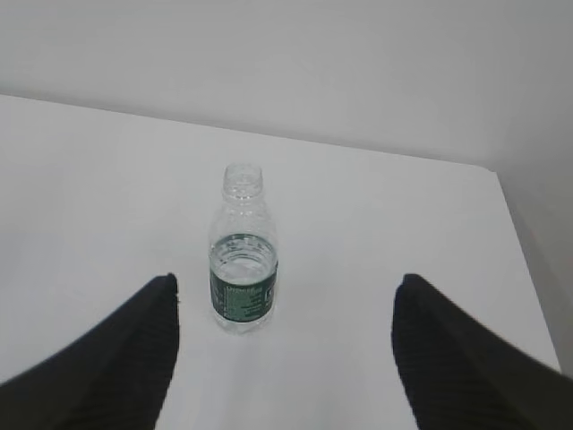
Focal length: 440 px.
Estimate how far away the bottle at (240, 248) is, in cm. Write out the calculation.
Actual size ≈ 5.6 cm
Edges: (209, 248), (276, 248)
Apparent size = 276 - 209 = 67 px
Depth = focal length × actual size / apparent size = 440 × 5.6 / 67 = 36.8 cm
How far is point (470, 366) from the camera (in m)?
0.079
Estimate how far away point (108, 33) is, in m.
0.607
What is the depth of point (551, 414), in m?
0.064
